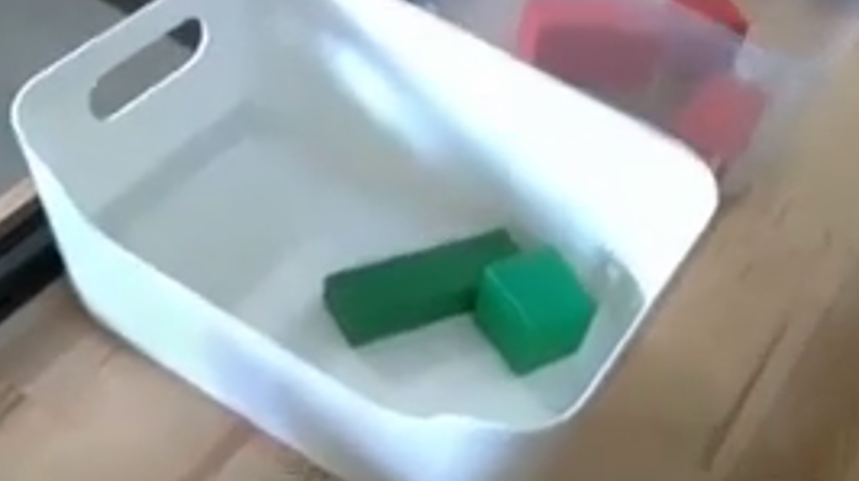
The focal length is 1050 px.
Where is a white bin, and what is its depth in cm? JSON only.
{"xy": [392, 230], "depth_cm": 40.9}
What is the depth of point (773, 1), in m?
0.550
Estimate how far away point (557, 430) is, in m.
0.283
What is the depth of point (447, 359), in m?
0.377
